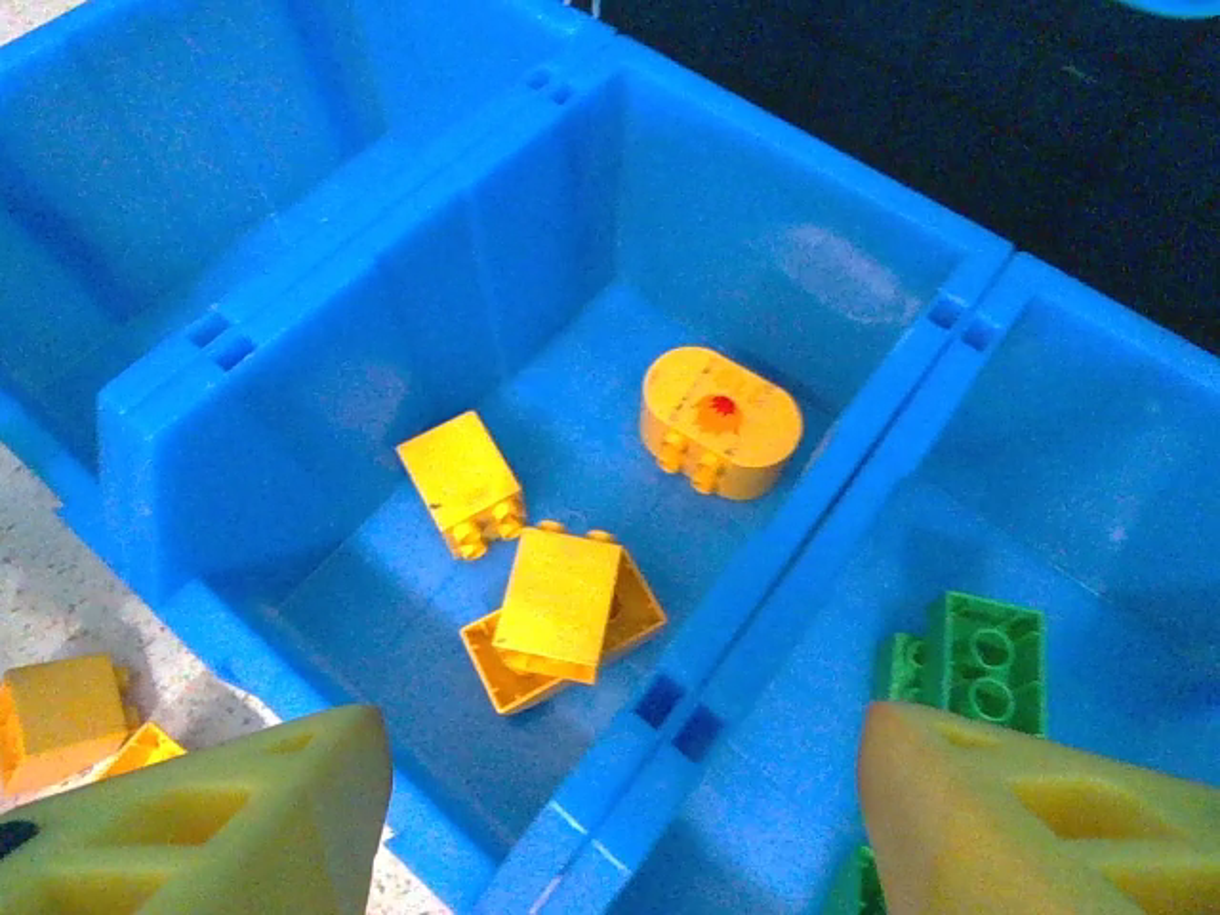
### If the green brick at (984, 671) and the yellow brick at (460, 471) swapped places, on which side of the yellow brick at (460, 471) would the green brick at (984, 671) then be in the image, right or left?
Left.

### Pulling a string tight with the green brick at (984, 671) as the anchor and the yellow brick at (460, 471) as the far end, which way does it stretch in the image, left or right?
Left.

